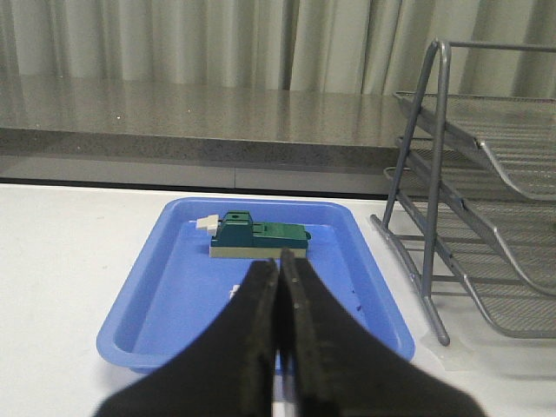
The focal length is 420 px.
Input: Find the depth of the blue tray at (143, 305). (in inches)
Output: Around 16.3 inches.
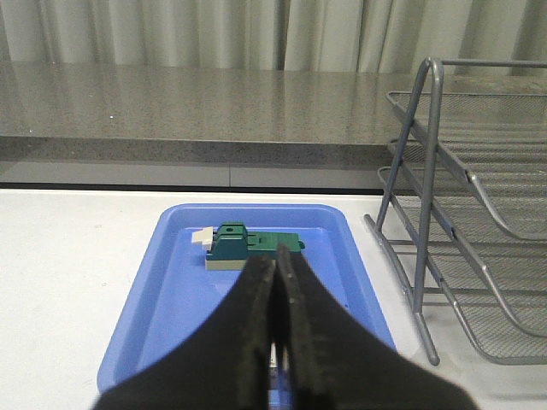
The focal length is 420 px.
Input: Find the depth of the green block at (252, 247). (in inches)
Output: Around 20.4 inches.
